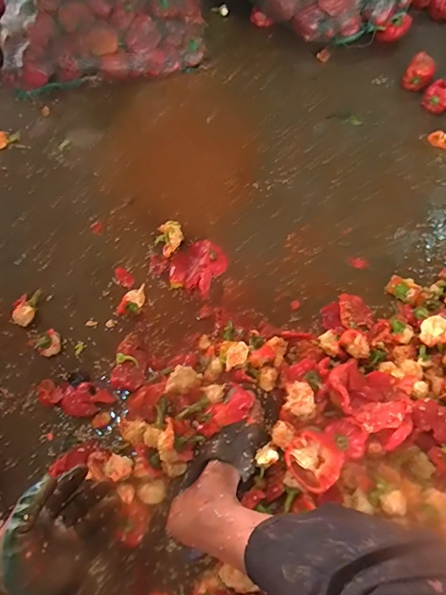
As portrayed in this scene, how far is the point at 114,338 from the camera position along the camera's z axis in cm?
87.1

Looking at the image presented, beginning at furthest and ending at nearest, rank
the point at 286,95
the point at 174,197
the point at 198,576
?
the point at 286,95 > the point at 174,197 > the point at 198,576

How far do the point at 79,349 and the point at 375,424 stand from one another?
55.9cm

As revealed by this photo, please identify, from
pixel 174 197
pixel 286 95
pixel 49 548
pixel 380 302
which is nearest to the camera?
pixel 49 548

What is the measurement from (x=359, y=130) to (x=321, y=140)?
0.335 ft

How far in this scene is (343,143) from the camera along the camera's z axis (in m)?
1.079

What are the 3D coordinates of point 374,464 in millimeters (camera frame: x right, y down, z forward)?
(250, 275, 714)

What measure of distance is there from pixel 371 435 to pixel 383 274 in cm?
36.2

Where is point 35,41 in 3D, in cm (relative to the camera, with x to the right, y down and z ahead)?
(-49.4, -67.4, 115.0)

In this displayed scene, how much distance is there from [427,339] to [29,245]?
2.776 ft

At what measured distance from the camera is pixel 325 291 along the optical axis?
2.972 ft

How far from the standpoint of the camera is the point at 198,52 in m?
1.251

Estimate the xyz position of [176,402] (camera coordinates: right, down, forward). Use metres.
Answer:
(-0.084, 0.191, 0.791)

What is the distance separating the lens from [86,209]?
1014mm

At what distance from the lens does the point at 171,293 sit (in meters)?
0.913

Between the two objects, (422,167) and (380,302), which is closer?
(380,302)

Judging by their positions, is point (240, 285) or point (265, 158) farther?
point (265, 158)

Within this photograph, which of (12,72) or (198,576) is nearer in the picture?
(198,576)

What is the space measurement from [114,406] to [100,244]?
36.9 cm

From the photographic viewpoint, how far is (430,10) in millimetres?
1309

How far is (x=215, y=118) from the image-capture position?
115.2 centimetres

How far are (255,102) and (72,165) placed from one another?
0.511m

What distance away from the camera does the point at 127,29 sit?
1186 mm
